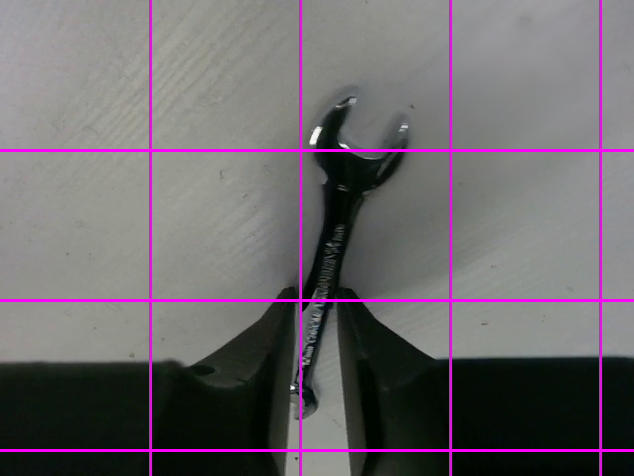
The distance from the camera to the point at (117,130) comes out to 11 cm.
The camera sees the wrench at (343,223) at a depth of 12 cm.
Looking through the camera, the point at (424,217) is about 12 cm away.
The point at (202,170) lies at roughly 12 cm from the camera.
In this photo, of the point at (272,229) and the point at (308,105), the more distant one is the point at (272,229).
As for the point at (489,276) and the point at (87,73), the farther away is the point at (489,276).
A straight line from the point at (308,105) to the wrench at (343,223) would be 4 cm long.
